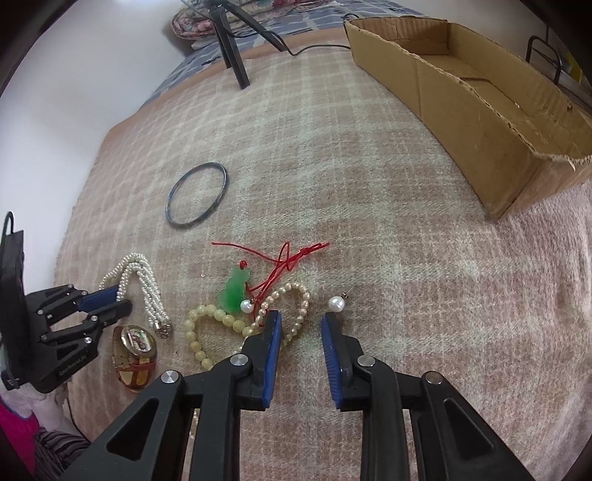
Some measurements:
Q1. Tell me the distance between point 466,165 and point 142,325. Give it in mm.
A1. About 276 mm, straight-line.

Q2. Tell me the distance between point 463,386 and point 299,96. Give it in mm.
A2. About 278 mm, straight-line.

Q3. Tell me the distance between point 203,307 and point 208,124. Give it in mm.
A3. About 219 mm, straight-line.

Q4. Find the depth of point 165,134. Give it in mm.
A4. 262 mm or so.

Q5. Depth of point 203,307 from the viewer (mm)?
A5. The depth is 139 mm.

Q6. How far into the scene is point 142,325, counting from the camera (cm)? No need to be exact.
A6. I'd say 16 cm.

